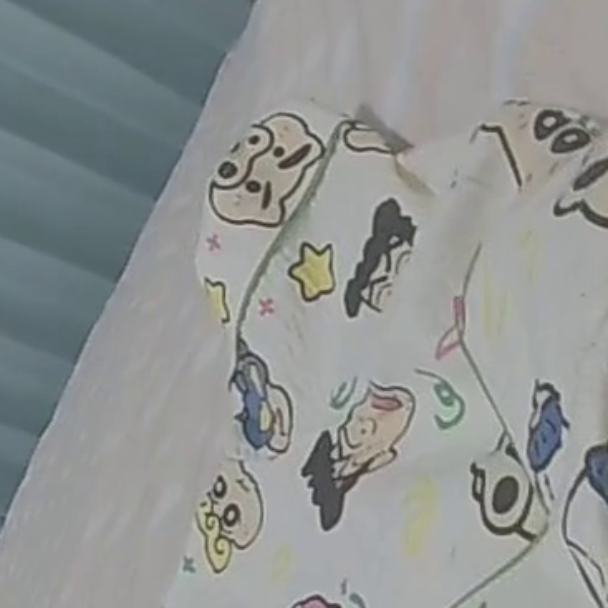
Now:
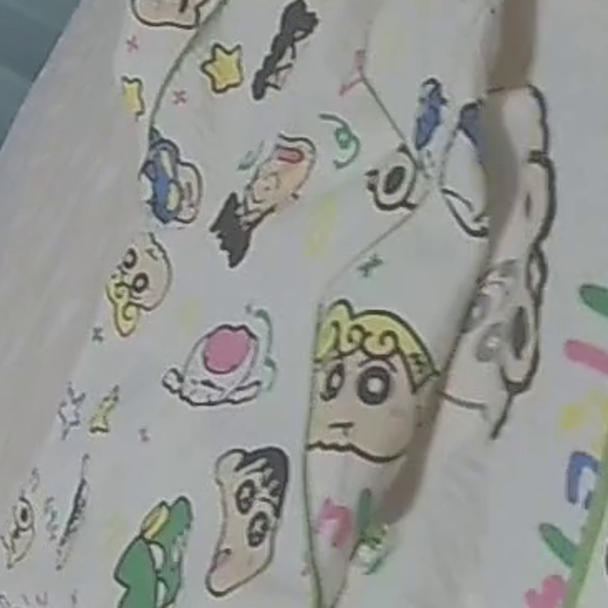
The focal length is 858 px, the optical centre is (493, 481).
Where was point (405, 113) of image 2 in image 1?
[515, 412]
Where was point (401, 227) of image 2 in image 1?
[516, 566]
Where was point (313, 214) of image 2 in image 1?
[413, 491]
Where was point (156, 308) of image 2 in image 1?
[248, 550]
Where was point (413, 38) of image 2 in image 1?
[521, 315]
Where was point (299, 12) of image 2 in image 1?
[393, 214]
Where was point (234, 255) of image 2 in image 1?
[328, 515]
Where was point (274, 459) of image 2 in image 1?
out of view
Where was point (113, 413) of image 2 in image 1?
out of view
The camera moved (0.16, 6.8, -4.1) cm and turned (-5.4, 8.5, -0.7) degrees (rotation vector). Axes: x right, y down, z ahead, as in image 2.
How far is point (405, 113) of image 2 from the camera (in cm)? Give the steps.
In image 1: (515, 412)
Lens distortion: too large to triangulate
Depth by eye: about 22.3 cm
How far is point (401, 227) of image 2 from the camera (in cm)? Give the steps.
In image 1: (516, 566)
Lens distortion: small
With the camera's turn undone = (516, 566) rotated by (5.4, -8.5, 0.7) degrees = (388, 485)
Parallax in y = 485 - 227 = 258 px
Pixels from centre = 485 - 481 = 4 px
Depth = (focal length * move down - pixels from centre * move ahead) / parallax = (858 * 6.8 - 4 * (-4.1)) / 258 = (5834.4 - (-16.4)) / 258 = 5850.8 / 258 = 22.7 cm
